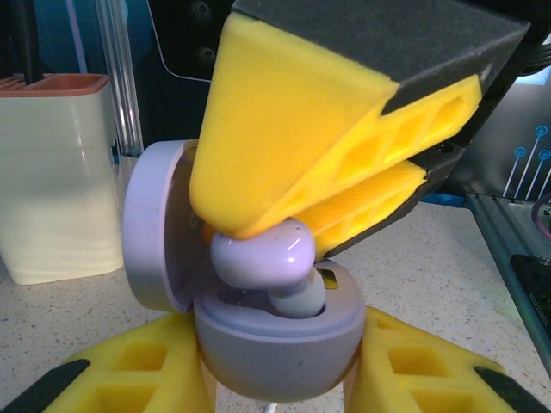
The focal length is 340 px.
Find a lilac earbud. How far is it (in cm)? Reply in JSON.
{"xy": [272, 261], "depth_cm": 6.1}
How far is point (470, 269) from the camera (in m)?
0.414
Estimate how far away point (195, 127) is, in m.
0.744
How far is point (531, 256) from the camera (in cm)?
42.8
